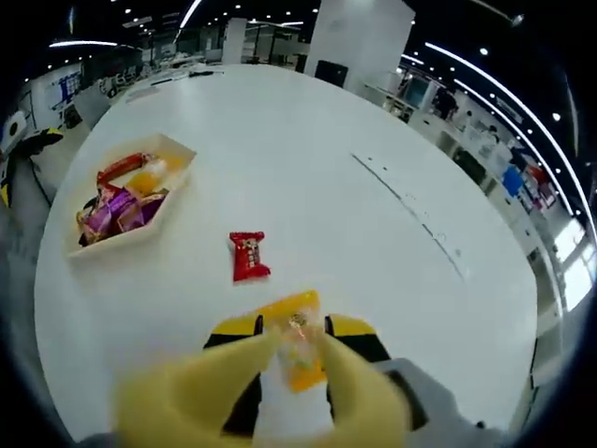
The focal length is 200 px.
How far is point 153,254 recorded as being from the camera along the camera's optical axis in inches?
5.79

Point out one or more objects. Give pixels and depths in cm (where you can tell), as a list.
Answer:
- yellow candy [297, 350]: 11.5 cm
- red candy [248, 257]: 15.4 cm
- worktop [308, 201]: 22.6 cm
- tray [140, 224]

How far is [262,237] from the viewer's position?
0.556ft

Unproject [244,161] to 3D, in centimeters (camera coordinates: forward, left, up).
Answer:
(25.5, 6.8, 9.2)

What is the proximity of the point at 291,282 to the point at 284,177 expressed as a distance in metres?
0.140

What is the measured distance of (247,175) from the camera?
23.6 centimetres

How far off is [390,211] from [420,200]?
0.099 metres

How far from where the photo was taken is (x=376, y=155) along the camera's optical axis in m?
0.352

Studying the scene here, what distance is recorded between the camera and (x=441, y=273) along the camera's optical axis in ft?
0.645

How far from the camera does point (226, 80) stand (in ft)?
1.999

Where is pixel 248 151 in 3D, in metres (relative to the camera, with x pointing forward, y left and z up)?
(0.272, 0.067, 0.113)

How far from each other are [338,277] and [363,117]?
57.0 cm

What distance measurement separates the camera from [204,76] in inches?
27.45

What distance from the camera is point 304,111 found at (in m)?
0.438

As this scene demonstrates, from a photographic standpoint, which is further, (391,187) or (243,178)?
(391,187)

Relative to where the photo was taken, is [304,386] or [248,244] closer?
[304,386]

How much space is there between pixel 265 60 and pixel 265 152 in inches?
257.28

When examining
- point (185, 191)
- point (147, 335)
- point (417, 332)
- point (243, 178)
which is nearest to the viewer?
point (147, 335)
